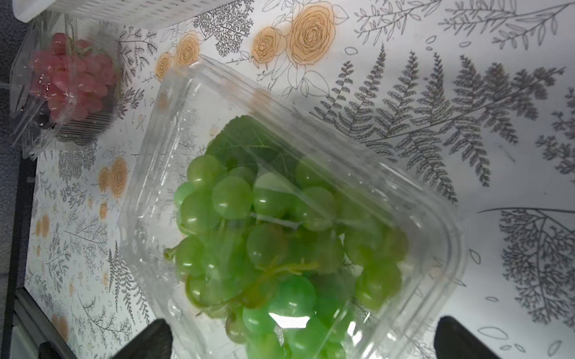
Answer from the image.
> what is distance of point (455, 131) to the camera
5.3 inches
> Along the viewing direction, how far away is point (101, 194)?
14.7 inches
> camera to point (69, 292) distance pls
16.6 inches
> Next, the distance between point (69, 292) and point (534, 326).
21.2 inches
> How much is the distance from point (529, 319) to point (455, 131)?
3.3 inches
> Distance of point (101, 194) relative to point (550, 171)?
17.6 inches
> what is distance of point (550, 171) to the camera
4.4 inches
